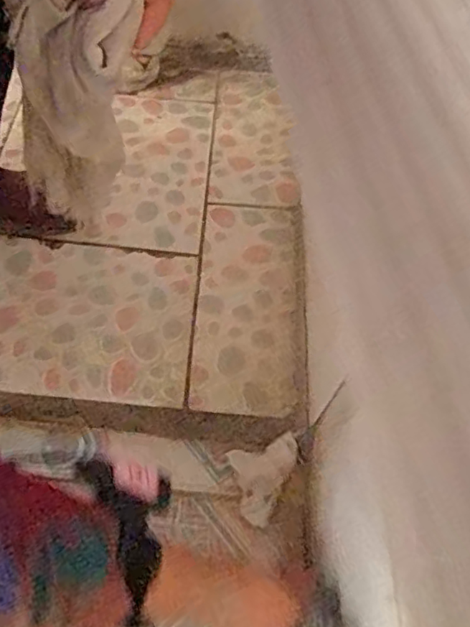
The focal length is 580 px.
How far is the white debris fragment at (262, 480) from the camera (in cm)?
57.3
